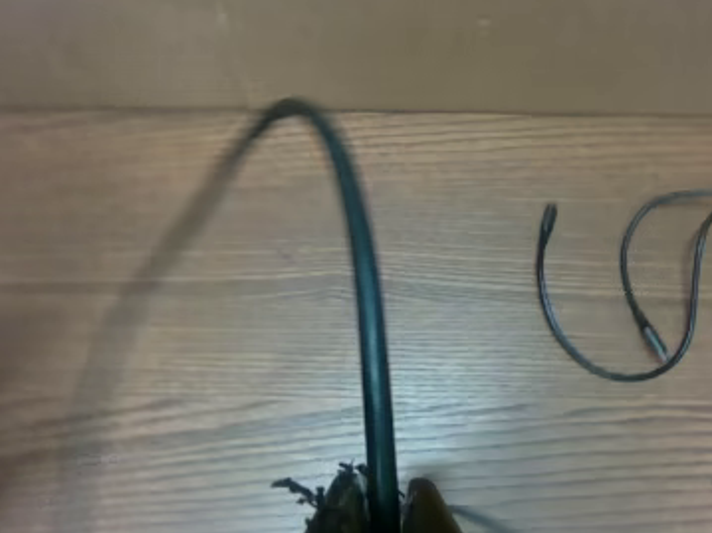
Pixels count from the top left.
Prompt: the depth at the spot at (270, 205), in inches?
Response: ~21.7 in

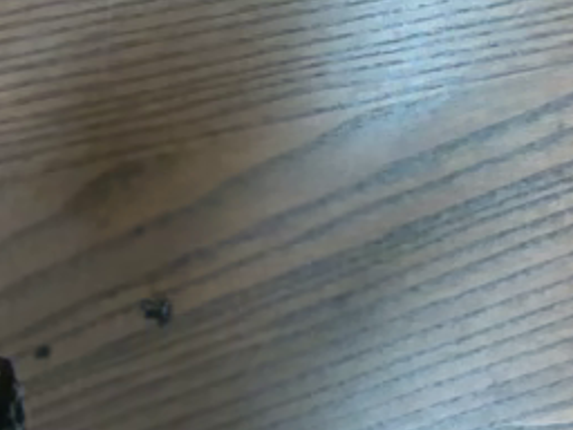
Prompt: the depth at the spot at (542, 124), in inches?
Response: ~9.3 in

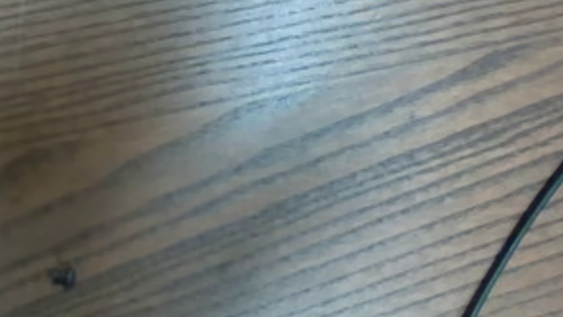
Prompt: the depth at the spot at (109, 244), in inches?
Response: ~9.5 in

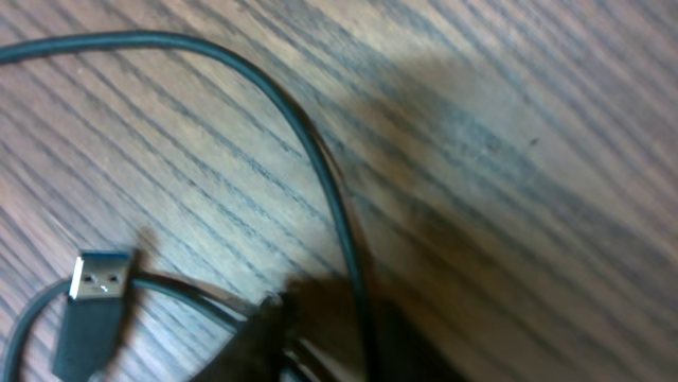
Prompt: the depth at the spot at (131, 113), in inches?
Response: ~4.0 in

